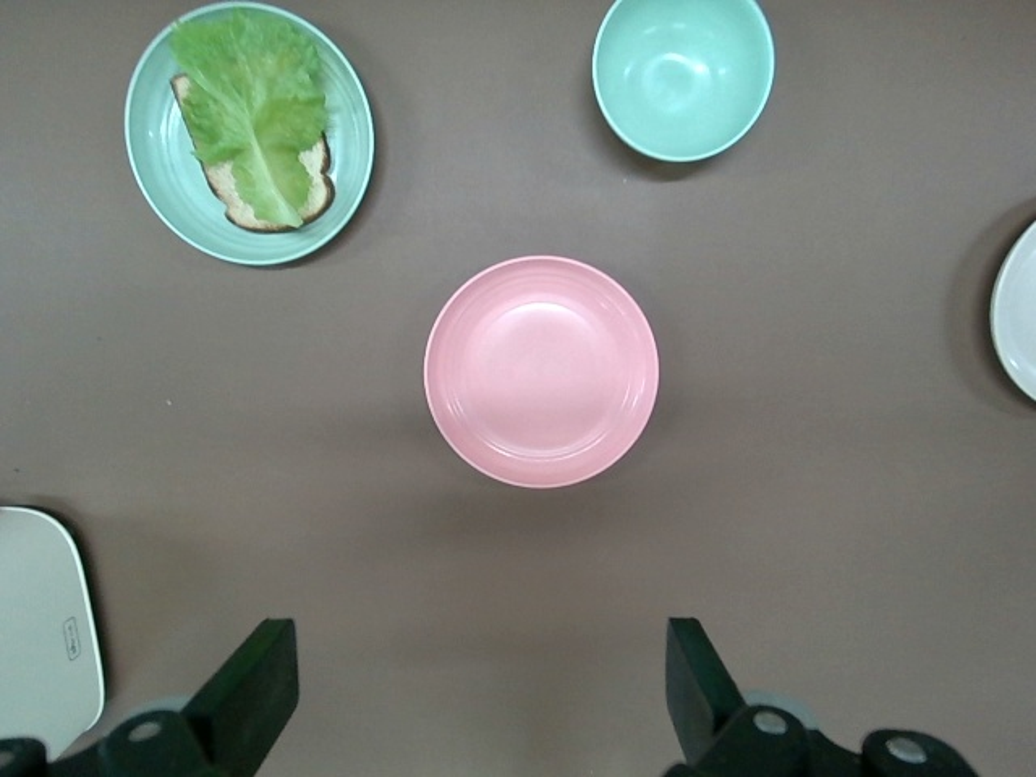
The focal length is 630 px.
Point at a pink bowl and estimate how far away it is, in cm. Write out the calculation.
Pixel: (541, 356)
Edges: (424, 371), (658, 371)
Span in the image = 658 - 424 = 234 px
Actual span ~ 19.7 cm
Depth = focal length * actual span / span in the image = 630 * 19.7 / 234 = 53.0 cm
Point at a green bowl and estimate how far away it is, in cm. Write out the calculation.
Pixel: (682, 65)
Edges: (593, 80), (771, 80)
Span in the image = 771 - 593 = 178 px
Actual span ~ 13.3 cm
Depth = focal length * actual span / span in the image = 630 * 13.3 / 178 = 47.1 cm
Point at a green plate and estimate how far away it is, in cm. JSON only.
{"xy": [167, 170], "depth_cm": 51.5}
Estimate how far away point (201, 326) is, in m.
0.548
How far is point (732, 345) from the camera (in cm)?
54.7
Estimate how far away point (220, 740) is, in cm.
11.4
